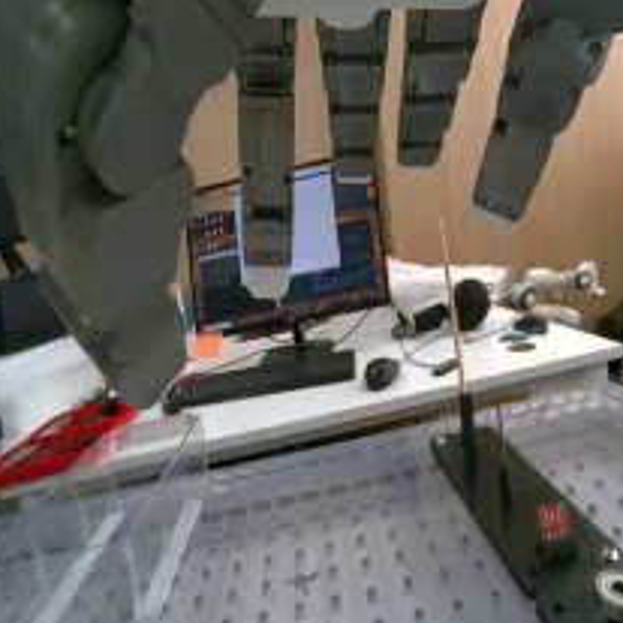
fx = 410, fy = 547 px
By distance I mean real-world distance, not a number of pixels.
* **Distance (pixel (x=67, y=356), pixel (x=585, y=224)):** 3013 millimetres
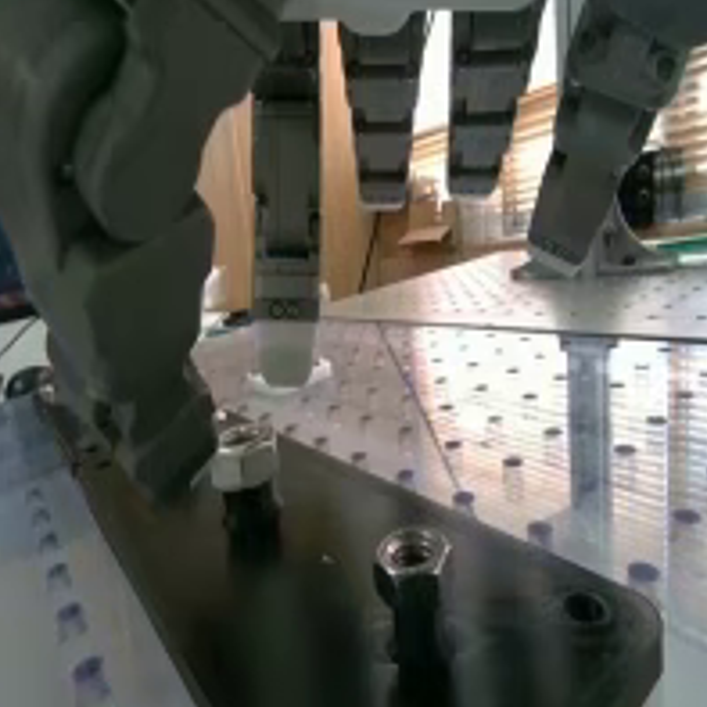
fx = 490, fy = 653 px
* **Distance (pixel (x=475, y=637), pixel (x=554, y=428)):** 103 millimetres
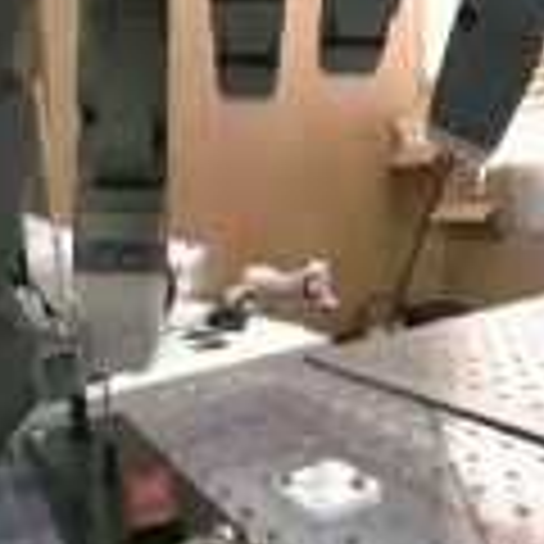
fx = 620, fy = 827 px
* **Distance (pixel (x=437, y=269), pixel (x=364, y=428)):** 3025 millimetres
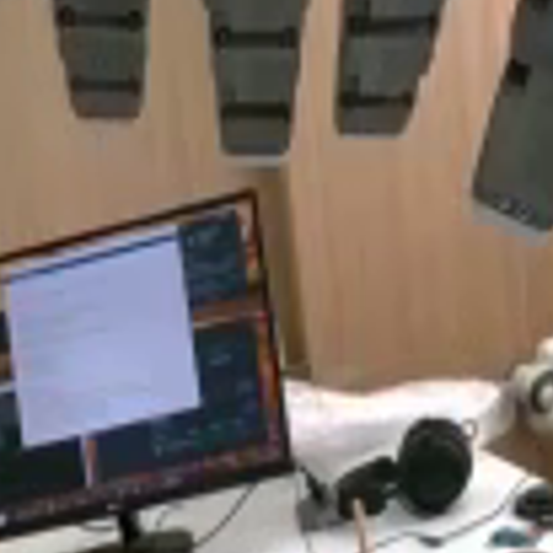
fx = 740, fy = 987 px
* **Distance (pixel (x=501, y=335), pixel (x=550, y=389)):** 286 millimetres
